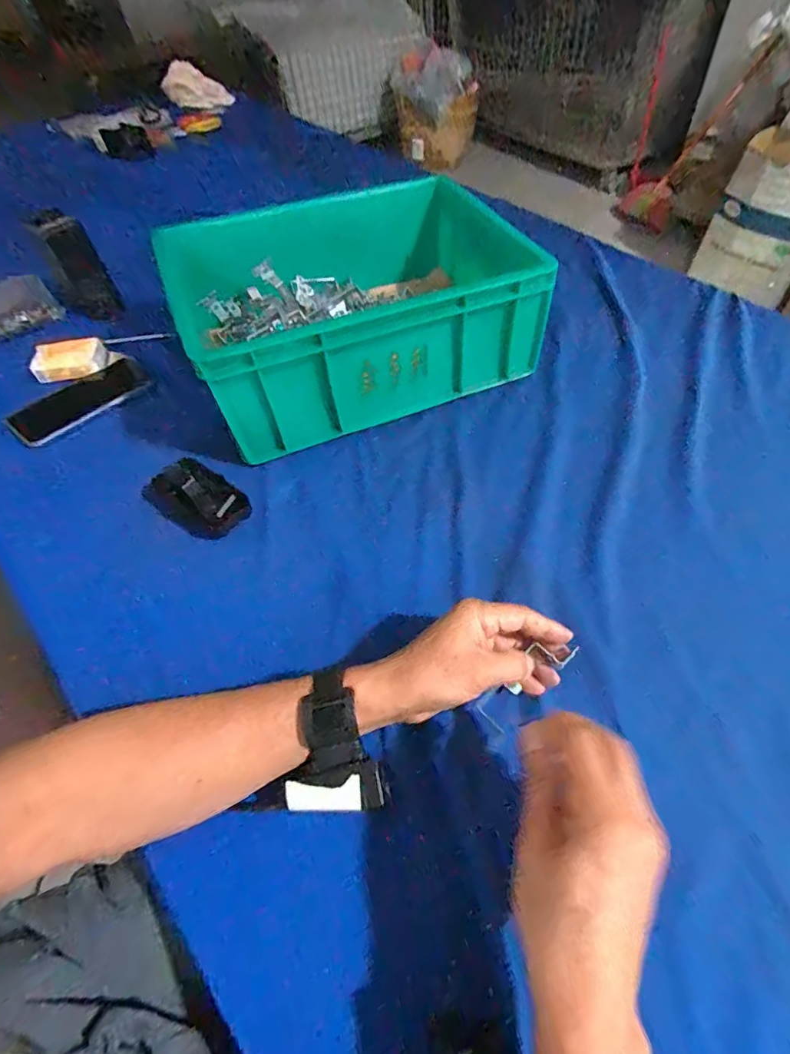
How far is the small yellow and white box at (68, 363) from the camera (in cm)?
66.1
